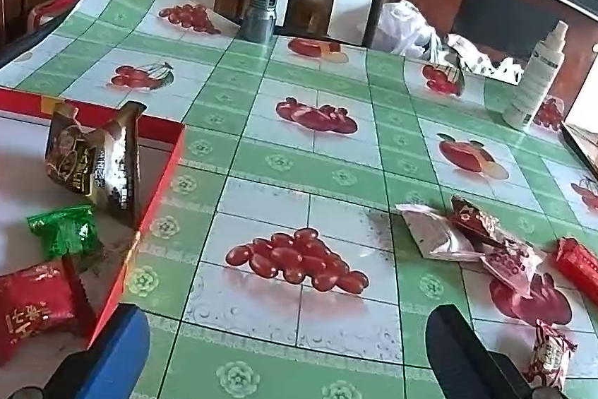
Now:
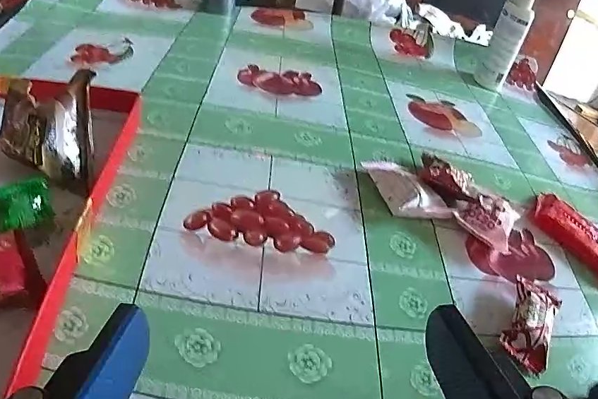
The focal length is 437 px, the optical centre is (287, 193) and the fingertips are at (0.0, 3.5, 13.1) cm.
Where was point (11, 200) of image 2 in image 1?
[58, 227]
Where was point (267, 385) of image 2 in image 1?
out of view
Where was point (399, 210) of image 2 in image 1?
[429, 253]
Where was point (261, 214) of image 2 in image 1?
[300, 252]
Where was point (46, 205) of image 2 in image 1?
[93, 234]
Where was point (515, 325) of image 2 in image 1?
[532, 367]
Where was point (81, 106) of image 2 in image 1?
[130, 138]
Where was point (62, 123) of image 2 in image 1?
[111, 154]
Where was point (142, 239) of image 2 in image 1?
[186, 271]
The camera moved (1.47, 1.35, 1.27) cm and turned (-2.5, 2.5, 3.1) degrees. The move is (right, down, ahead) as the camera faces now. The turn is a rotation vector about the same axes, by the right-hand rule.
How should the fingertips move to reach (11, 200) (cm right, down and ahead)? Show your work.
In image 1: (58, 227)
Lens distortion: too large to triangulate
Estimated depth ≈ 21.7 cm
Right of the camera ≈ -16.0 cm
Down from the camera ≈ 0.4 cm
From the fingertips = (right, down, depth) - fingertips = (-16.0, 0.4, 21.7) - (0.0, 3.5, 13.1) = (-16.0, -3.1, 8.6) cm
Between the fingers? no
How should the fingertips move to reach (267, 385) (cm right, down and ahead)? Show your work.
In image 1: out of view, so can't triangulate
Estimated depth ≈ 19.9 cm
Right of the camera ≈ -1.0 cm
Down from the camera ≈ 9.4 cm
From the fingertips = (right, down, depth) - fingertips = (-1.0, 9.4, 19.9) - (0.0, 3.5, 13.1) = (-1.0, 5.9, 6.8) cm
Between the fingers? no
